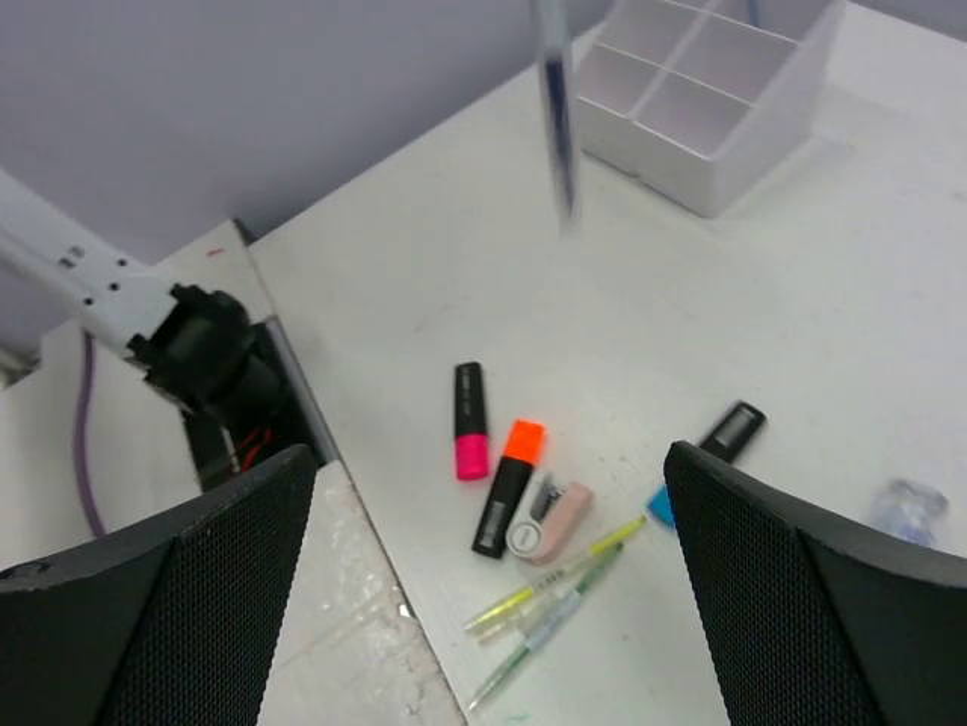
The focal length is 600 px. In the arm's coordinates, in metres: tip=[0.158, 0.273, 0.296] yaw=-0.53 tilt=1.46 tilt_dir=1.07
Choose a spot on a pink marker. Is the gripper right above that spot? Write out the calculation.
Pink marker: pixel (472, 442)
Spot straight below the gripper: (620, 636)
Gap right in the picture ≈ -0.096 m
Gap up in the picture ≈ 0.143 m
Picture right, in the arm's axes = (cos(yaw), sin(yaw)) = (cos(-0.53), sin(-0.53)) = (0.863, -0.506)
Picture up, in the arm's axes = (-sin(yaw), cos(yaw)) = (0.506, 0.863)
Move = gap right × picture right + gap up × picture up = -0.096 × (0.863, -0.506) + 0.143 × (0.506, 0.863) = (-0.010, 0.172) m
Goal = tip + move = (0.158, 0.273) + (-0.010, 0.172) = (0.148, 0.445) m
Length of the move = √((-0.010)² + 0.172²) = 0.172 m
Lined up (within 0.02 m)? 0.172 ≥ 0.02, so no
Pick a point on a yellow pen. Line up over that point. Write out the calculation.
Yellow pen: pixel (505, 605)
Spot straight below the gripper: (620, 636)
Gap right in the picture ≈ -0.075 m
Gap up in the picture ≈ 0.023 m
Picture right, in the arm's axes = (cos(yaw), sin(yaw)) = (cos(-0.53), sin(-0.53)) = (0.863, -0.506)
Picture up, in the arm's axes = (-sin(yaw), cos(yaw)) = (0.506, 0.863)
Move = gap right × picture right + gap up × picture up = -0.075 × (0.863, -0.506) + 0.023 × (0.506, 0.863) = (-0.053, 0.058) m
Goal = tip + move = (0.158, 0.273) + (-0.053, 0.058) = (0.105, 0.331) m
Length of the move = √((-0.053)² + 0.058²) = 0.079 m
Lined up to begin with (within 0.02 m)? 0.079 ≥ 0.02, so no
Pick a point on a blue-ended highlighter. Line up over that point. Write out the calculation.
Blue-ended highlighter: pixel (741, 424)
Spot straight below the gripper: (620, 636)
Gap right in the picture ≈ 0.100 m
Gap up in the picture ≈ 0.132 m
Picture right, in the arm's axes = (cos(yaw), sin(yaw)) = (cos(-0.53), sin(-0.53)) = (0.863, -0.506)
Picture up, in the arm's axes = (-sin(yaw), cos(yaw)) = (0.506, 0.863)
Move = gap right × picture right + gap up × picture up = 0.100 × (0.863, -0.506) + 0.132 × (0.506, 0.863) = (0.153, 0.063) m
Goal = tip + move = (0.158, 0.273) + (0.153, 0.063) = (0.311, 0.336) m
Length of the move = √(0.153² + 0.063²) = 0.165 m
Lined up to begin with (within 0.02 m)? 0.165 ≥ 0.02, so no
